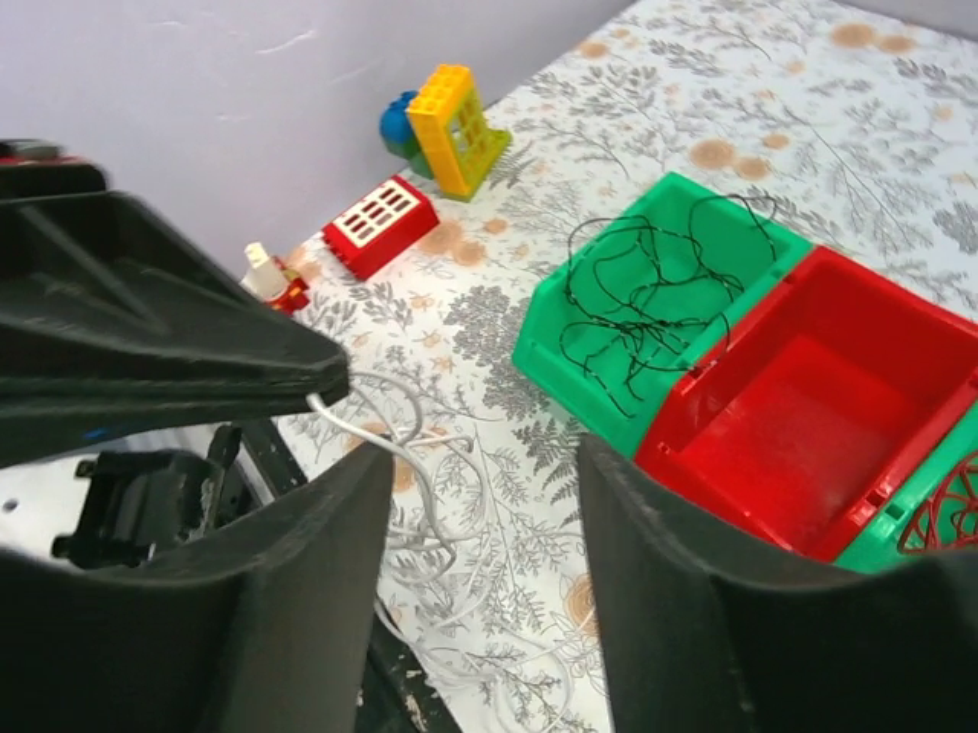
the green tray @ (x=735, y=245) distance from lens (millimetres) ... 424
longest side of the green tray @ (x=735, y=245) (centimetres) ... 18
